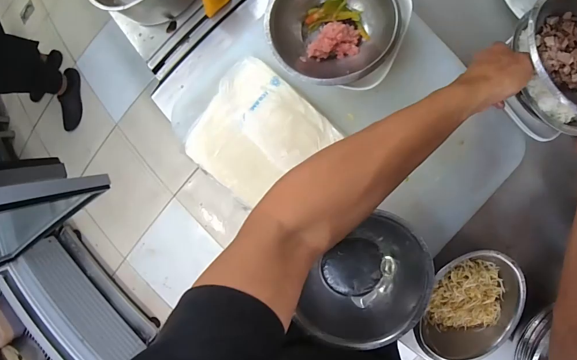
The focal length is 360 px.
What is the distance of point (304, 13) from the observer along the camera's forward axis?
415 mm

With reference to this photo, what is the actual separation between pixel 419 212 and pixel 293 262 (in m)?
0.238

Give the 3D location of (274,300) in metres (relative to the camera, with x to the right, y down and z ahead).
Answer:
(-0.012, 0.081, 0.231)

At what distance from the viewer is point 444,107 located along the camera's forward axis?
29.7 cm

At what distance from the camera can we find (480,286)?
1.381 ft

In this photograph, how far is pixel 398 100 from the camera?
44.6cm

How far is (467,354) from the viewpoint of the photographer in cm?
40.8

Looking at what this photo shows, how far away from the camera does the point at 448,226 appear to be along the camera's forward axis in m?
0.437

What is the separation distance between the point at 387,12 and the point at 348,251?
0.302m

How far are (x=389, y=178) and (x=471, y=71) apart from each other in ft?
0.471

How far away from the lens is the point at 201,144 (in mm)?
449

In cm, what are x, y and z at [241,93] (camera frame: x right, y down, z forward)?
(-6.1, -10.6, 43.3)

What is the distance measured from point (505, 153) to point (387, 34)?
0.231 m

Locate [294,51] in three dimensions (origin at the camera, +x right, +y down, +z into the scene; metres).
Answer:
(0.003, -0.155, 0.413)

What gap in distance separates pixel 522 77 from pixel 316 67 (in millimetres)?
247

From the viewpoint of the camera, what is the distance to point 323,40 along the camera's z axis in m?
0.402

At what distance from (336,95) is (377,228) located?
175 millimetres

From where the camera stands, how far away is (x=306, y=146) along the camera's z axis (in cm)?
43.2
